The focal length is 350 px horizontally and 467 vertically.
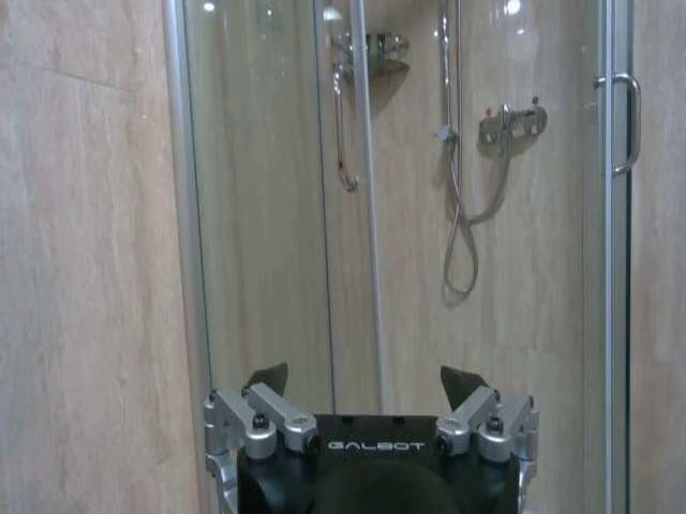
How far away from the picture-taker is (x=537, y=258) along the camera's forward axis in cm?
117.4

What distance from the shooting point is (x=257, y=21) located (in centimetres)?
69.6

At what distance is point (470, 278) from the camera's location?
128.3 cm

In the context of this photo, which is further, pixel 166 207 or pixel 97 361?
pixel 166 207

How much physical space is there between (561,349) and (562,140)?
1.687 ft

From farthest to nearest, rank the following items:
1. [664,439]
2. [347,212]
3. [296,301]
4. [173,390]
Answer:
[664,439], [173,390], [296,301], [347,212]

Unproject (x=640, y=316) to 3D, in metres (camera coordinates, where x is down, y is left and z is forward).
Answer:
(0.126, -0.886, 1.045)

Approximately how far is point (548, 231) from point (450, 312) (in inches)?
15.32

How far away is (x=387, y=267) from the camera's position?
4.672ft

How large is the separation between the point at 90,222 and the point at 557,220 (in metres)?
1.27

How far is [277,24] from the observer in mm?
670

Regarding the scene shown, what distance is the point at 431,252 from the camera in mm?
1349

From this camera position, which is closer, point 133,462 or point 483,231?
point 133,462

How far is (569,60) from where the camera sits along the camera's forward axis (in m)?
1.12

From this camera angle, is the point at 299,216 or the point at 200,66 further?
the point at 200,66

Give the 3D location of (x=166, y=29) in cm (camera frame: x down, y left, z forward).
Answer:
(-39.3, 40.7, 78.7)

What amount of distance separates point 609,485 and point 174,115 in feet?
3.73

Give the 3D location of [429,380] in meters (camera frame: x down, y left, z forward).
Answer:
(0.353, -0.324, 1.367)

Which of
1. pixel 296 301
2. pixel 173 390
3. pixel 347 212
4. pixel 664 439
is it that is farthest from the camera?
pixel 664 439

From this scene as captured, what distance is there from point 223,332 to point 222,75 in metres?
0.43

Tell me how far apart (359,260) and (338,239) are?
0.156 ft

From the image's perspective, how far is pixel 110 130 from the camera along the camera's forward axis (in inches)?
27.23

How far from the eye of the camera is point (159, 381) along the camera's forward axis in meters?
0.75
